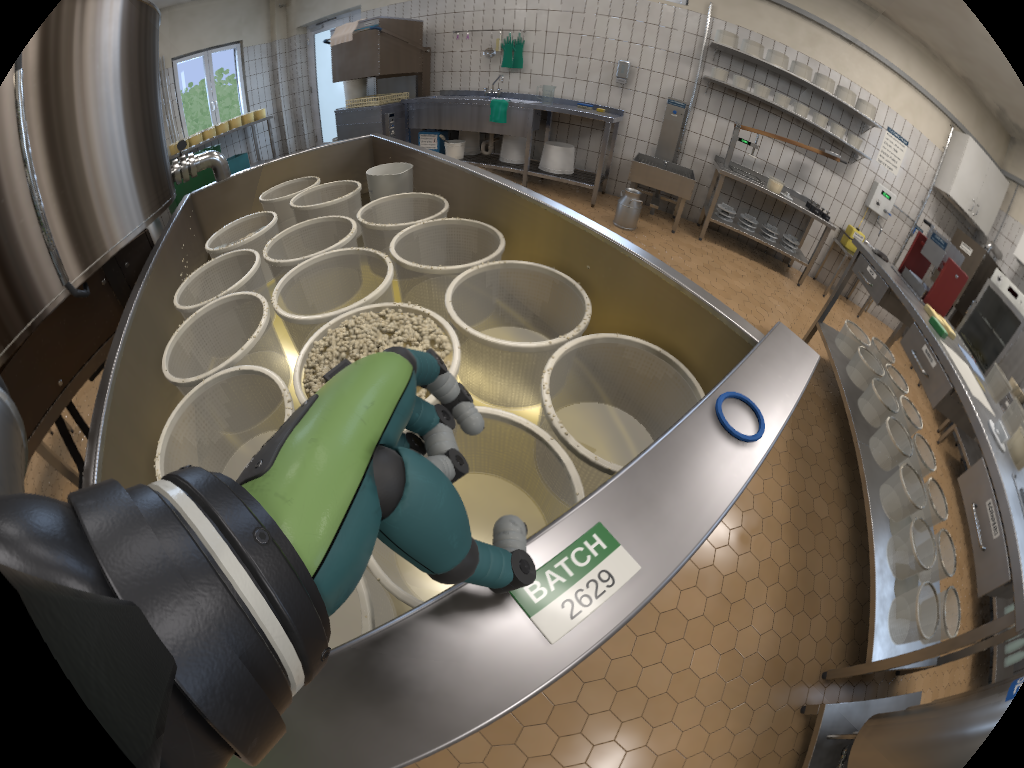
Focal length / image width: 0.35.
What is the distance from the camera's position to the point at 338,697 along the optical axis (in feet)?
0.40

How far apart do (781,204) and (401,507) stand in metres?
4.02

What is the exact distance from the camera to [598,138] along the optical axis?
2898mm

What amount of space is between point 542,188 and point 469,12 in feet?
7.34

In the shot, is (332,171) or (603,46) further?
(603,46)

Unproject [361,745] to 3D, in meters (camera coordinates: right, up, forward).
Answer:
(-0.078, -0.187, 0.104)

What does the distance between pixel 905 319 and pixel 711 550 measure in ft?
5.20

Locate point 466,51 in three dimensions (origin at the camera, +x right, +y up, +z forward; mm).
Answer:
(-481, 3515, 2592)

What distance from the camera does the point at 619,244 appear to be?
0.49m

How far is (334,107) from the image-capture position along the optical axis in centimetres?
369.3

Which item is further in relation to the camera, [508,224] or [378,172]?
[378,172]

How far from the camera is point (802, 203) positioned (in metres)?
2.21

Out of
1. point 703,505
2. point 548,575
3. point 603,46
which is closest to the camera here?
point 548,575

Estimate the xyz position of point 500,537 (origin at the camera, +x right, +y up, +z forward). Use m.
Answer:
(-0.005, -0.068, 0.149)

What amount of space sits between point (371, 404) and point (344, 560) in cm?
4.7

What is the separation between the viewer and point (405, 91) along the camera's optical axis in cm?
294.3

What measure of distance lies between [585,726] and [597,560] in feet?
3.26

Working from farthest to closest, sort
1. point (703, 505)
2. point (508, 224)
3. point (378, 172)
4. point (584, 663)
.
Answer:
point (378, 172), point (584, 663), point (508, 224), point (703, 505)

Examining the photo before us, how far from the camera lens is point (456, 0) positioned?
6.995 ft

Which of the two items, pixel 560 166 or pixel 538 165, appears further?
pixel 538 165

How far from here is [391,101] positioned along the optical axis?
2857mm

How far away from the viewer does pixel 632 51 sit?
6.927 feet

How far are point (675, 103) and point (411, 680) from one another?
3.78 m
